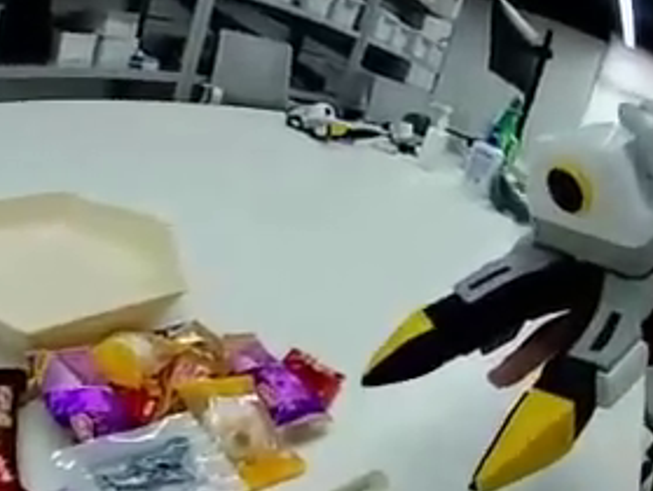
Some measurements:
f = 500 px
Question: What is the depth value of the point at <476, 106>?
Answer: About 455.5 cm.

Question: Would you say the point at <8, 80> sits under 500 cm away from the camera? True or false?
Answer: True.

Question: Which is at less depth: the point at <43, 127> or the point at <132, 424>?
Answer: The point at <132, 424> is nearer.

Question: Give me the depth of the point at <450, 54>.
Answer: 460.3 cm or so.

Question: How far does the camera sit from the point at <256, 220>?
Answer: 56.6 cm.

